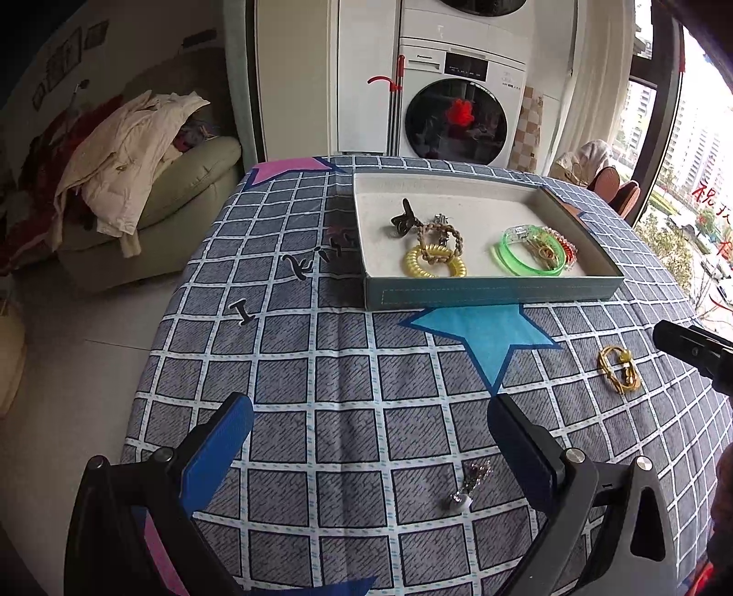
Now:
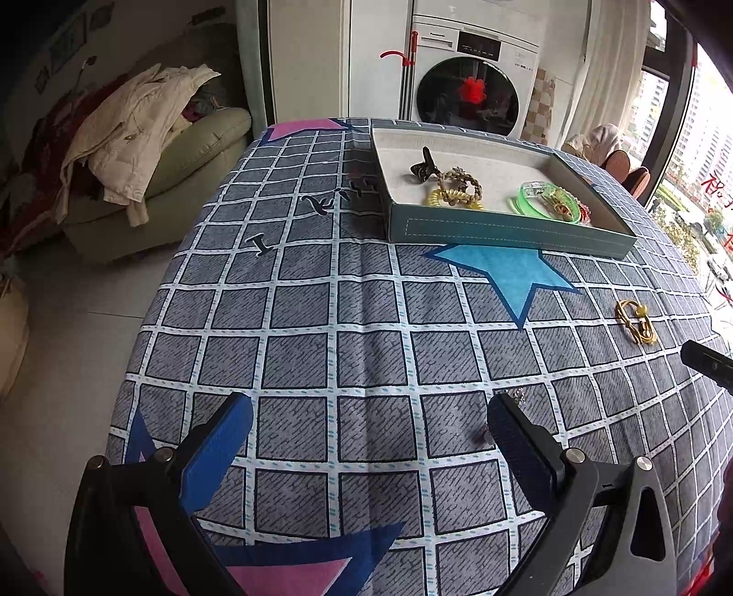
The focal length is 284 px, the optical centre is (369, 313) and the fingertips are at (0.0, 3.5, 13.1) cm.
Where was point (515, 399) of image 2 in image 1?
[482, 468]
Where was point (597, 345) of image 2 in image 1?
[574, 403]
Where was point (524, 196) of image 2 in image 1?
[507, 243]
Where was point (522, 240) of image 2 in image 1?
[502, 298]
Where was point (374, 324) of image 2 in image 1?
[349, 403]
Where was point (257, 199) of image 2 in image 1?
[240, 258]
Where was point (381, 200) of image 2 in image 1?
[360, 260]
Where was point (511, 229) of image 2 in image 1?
[491, 290]
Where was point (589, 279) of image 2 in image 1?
[571, 330]
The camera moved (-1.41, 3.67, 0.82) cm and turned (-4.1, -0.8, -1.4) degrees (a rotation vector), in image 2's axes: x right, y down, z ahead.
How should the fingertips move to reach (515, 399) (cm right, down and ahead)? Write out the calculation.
Match in image 1: (482, 468)
Lens distortion: too large to triangulate
Estimated depth ≈ 14.0 cm
Right of the camera ≈ 8.2 cm
Down from the camera ≈ 4.8 cm
Offset = (right, down, depth) - fingertips = (8.2, 4.8, 14.0) - (0.0, 3.5, 13.1) = (8.2, 1.3, 0.9) cm
Between the fingers? no
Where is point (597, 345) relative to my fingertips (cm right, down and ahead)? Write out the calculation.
Match in image 1: (574, 403)
Lens distortion: too large to triangulate
Estimated depth ≈ 16.4 cm
Right of the camera ≈ 17.5 cm
Down from the camera ≈ 2.4 cm
Offset = (right, down, depth) - fingertips = (17.5, 2.4, 16.4) - (0.0, 3.5, 13.1) = (17.5, -1.1, 3.3) cm
Between the fingers? no
